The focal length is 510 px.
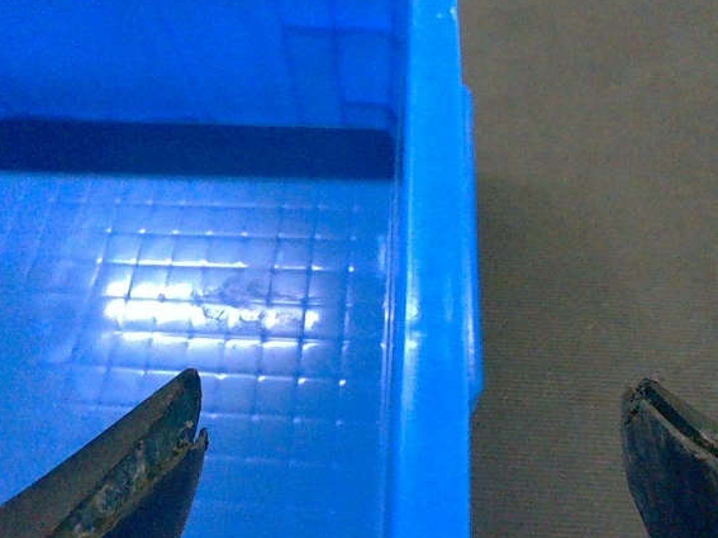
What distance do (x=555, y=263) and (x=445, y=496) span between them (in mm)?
237

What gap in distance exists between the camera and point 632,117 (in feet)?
1.181

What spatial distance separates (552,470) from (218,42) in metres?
0.283

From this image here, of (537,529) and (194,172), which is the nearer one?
(537,529)

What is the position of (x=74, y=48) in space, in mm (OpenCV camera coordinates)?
(-163, -127, 291)

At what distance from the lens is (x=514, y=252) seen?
0.308m

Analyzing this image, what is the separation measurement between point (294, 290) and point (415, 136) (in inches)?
6.89

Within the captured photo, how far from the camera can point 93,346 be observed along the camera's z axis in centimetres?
28.4

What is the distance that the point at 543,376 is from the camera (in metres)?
0.270

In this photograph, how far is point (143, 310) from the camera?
0.292 meters

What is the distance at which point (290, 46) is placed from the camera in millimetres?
273

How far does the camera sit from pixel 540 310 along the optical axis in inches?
11.37

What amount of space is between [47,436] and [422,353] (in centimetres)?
24.3

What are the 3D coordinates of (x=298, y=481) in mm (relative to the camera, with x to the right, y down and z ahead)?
(-30, 104, 247)

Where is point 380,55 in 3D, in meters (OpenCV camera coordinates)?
(0.012, -0.116, 0.273)

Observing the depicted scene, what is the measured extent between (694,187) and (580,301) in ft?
0.402

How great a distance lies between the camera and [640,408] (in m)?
0.092

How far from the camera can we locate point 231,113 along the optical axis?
333 millimetres

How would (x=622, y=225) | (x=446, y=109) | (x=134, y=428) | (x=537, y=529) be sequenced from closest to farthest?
(x=134, y=428), (x=446, y=109), (x=537, y=529), (x=622, y=225)

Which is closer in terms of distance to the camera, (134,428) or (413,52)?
(134,428)

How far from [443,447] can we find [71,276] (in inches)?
11.09

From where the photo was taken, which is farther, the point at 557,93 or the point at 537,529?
the point at 557,93

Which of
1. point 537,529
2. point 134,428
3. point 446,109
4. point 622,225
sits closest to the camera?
point 134,428
